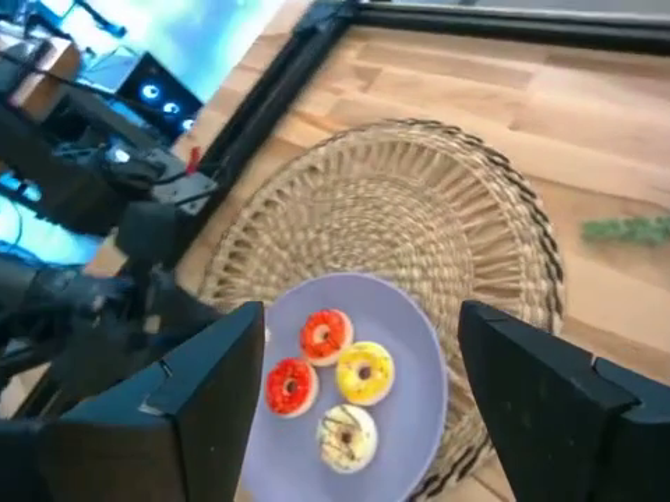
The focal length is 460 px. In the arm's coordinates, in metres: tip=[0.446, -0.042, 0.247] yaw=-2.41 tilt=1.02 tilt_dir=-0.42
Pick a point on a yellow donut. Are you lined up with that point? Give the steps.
Yellow donut: at (366, 370)
Going straight down, the gripper lands at: (559, 442)
Gap right in the picture ≈ -0.124 m
Gap up in the picture ≈ 0.061 m
Picture right, in the arm's axes = (cos(yaw), sin(yaw)) = (cos(-2.41), sin(-2.41)) = (-0.744, -0.668)
Picture up, in the arm's axes = (-sin(yaw), cos(yaw)) = (0.668, -0.744)
Move = gap right · picture right + gap up · picture up = -0.124 · (-0.744, -0.668) + 0.061 · (0.668, -0.744) = (0.133, 0.037) m
Goal = tip + move = (0.446, -0.042) + (0.133, 0.037) = (0.579, -0.005) m
Length of the move = √(0.133² + 0.037²) = 0.138 m
Lined up (within 0.02 m)? 0.138 ≥ 0.02, so no
